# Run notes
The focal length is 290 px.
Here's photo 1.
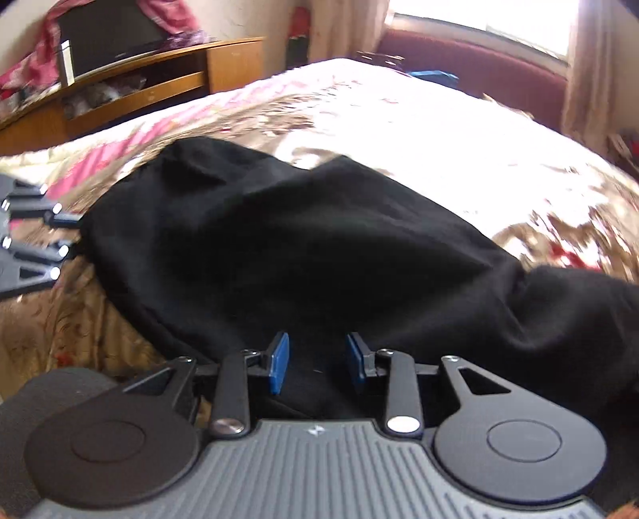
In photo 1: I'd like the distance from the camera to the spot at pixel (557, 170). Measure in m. about 0.415 m
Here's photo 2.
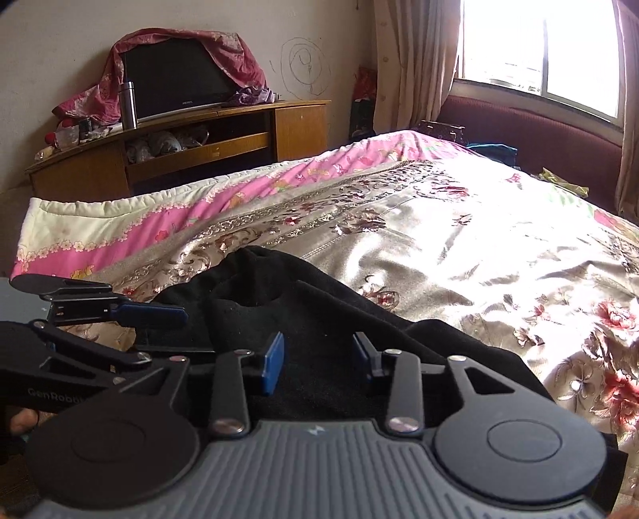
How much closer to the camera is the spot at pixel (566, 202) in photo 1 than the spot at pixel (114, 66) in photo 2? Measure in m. 0.518 m
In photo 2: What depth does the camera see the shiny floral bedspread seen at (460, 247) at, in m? about 0.411 m
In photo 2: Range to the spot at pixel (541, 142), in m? about 1.368 m
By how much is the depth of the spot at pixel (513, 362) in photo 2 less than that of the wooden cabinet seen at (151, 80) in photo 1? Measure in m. 0.710 m
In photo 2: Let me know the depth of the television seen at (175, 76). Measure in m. about 1.071 m
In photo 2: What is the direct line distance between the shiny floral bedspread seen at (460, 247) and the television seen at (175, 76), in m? about 1.388 m
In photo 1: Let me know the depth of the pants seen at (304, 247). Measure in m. about 0.180 m
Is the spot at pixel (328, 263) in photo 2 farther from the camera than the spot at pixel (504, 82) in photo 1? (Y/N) N
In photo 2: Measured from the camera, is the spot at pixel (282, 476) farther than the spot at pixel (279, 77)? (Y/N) N
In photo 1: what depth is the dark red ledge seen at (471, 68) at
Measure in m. about 1.423 m
